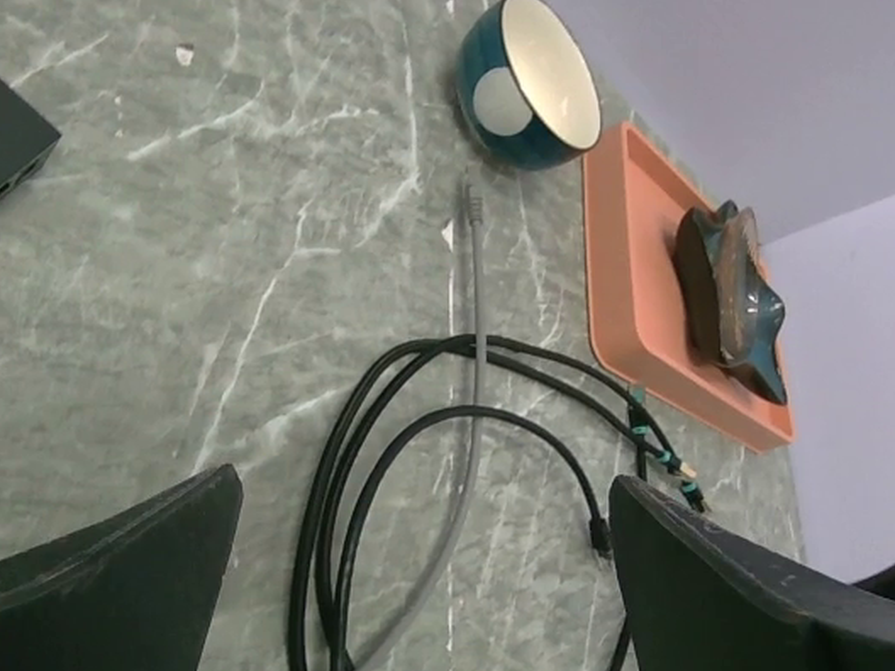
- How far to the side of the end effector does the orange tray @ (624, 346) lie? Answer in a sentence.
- That's 0.137 m right.
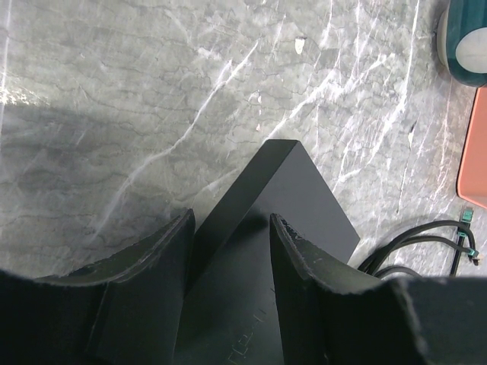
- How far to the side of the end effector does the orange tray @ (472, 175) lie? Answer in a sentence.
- That's 0.301 m right.
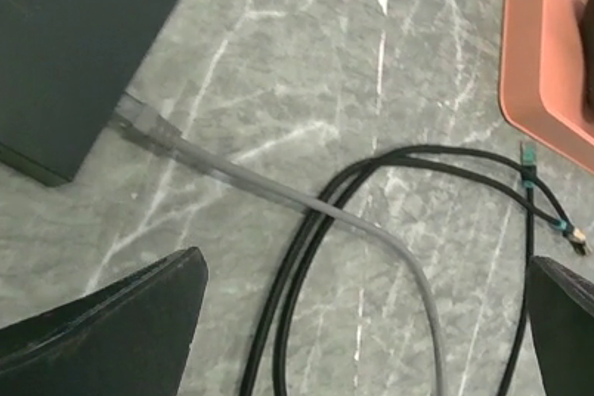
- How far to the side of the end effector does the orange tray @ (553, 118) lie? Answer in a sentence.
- That's 0.153 m right.
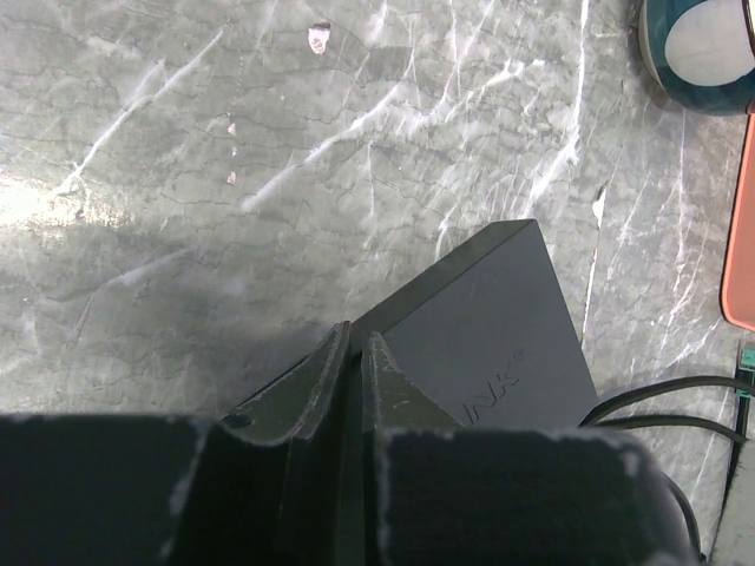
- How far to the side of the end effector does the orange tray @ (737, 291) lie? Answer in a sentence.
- That's 0.263 m right.
